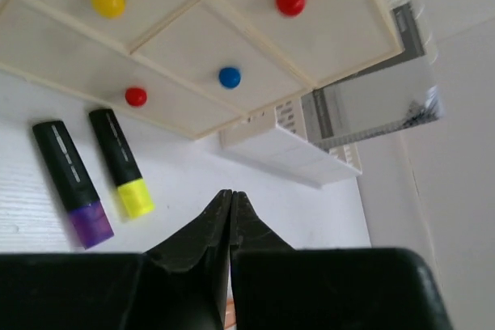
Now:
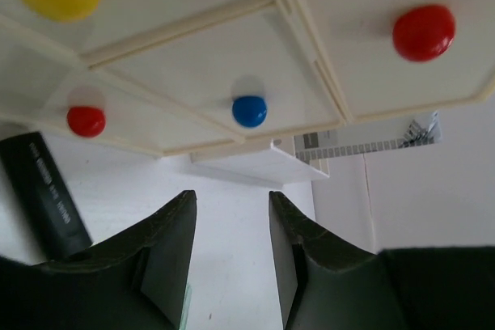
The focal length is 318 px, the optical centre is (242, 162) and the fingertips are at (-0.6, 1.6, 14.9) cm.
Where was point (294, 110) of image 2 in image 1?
[263, 77]
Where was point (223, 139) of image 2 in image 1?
[233, 118]
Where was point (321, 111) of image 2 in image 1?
[285, 77]
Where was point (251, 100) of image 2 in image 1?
[229, 70]
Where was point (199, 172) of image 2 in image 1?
[229, 157]
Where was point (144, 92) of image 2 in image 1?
[164, 70]
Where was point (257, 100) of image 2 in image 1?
[233, 70]
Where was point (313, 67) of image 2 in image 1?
[247, 36]
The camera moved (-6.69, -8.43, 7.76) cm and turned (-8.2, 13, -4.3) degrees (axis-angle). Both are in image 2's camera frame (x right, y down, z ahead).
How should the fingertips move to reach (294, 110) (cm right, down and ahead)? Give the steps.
Same point in image 1: (263, 77)
Lens distortion: small
Without the rotation = (263, 77) rotated by (8.2, -13, 4.3) degrees = (198, 24)
Parallax in x = 198 − 294 = -96 px
Pixels from centre = 198 − 242 = -44 px
Depth = (focal length × move right − pixels from centre × move ahead) / parallax = (318 × (-6.69) − (-44) × 7.76) / (-96) = (-2127.42 − (-341.44)) / (-96) = -1785.98 / (-96) = 18.6 cm
Right of the camera = (x − centre x) × depth / focal length = (294 − 242) × 18.6 / 318 = 3.0 cm
Down from the camera = (y − centre y) × depth / focal length = (110 − 162) × 18.6 / 318 = -3.0 cm
Offset = (right, down, depth) − fingertips = (3.0, -3.0, 18.6) − (-0.6, 1.6, 14.9) = (3.6, -4.6, 3.7) cm
Would the fingertips close on that exact spot? no
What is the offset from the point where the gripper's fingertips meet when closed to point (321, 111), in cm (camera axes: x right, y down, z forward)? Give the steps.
Same point in image 1: (285, 77)
Lens distortion: small
Without the rotation = (285, 77) rotated by (8.2, -13, 4.3) degrees = (221, 28)
Parallax in x = 221 − 321 = -100 px
Pixels from centre = 221 − 242 = -21 px
Depth = (focal length × move right − pixels from centre × move ahead) / parallax = (318 × (-6.69) − (-21) × 7.76) / (-100) = (-2127.42 − (-162.96)) / (-100) = -1964.46 / (-100) = 19.6 cm
Right of the camera = (x − centre x) × depth / focal length = (321 − 242) × 19.6 / 318 = 4.9 cm
Down from the camera = (y − centre y) × depth / focal length = (111 − 162) × 19.6 / 318 = -3.1 cm
Offset = (right, down, depth) − fingertips = (4.9, -3.1, 19.6) − (-0.6, 1.6, 14.9) = (5.5, -4.7, 4.7) cm
Would the fingertips close on that exact spot? no
